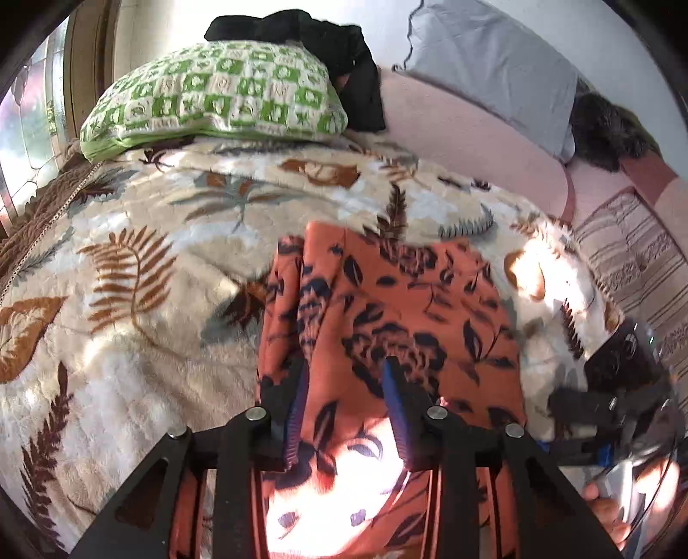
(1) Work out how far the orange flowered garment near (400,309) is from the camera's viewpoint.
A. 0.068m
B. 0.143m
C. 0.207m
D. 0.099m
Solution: C
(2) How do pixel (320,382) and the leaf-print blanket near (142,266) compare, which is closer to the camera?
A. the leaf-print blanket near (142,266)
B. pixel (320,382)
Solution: B
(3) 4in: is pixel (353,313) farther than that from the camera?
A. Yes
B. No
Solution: A
